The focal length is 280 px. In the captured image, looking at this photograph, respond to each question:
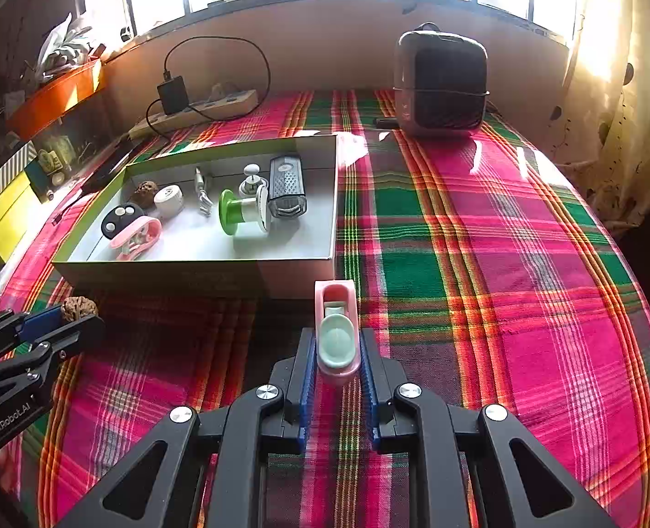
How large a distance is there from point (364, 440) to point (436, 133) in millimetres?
317

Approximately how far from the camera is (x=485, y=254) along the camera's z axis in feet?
0.578

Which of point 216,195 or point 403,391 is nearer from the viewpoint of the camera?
point 403,391

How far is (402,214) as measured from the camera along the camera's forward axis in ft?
0.686

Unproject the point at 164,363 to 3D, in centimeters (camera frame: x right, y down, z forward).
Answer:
(-9.5, 5.8, 14.0)

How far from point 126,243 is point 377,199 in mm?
205

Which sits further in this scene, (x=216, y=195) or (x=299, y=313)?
(x=216, y=195)

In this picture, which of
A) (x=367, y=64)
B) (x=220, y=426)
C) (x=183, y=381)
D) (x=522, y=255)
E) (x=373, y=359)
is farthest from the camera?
(x=367, y=64)

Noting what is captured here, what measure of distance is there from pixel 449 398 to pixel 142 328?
0.188 metres

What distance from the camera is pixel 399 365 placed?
9.1cm

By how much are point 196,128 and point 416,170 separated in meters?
0.357

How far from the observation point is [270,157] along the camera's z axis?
24.6cm

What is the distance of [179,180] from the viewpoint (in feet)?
0.863

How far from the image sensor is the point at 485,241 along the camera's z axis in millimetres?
183

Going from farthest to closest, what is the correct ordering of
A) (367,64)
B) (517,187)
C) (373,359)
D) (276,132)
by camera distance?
(367,64) → (276,132) → (517,187) → (373,359)

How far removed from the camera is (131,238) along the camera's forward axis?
0.186 m

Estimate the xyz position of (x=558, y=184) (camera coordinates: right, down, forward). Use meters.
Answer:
(0.273, -0.095, 0.237)

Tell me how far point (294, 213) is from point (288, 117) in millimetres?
244

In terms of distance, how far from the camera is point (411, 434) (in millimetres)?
64

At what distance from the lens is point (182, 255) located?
19.4 centimetres

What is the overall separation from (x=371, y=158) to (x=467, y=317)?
0.187m

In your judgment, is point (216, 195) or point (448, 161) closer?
point (216, 195)

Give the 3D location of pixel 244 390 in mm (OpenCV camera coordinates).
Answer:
(-41, 64, 130)
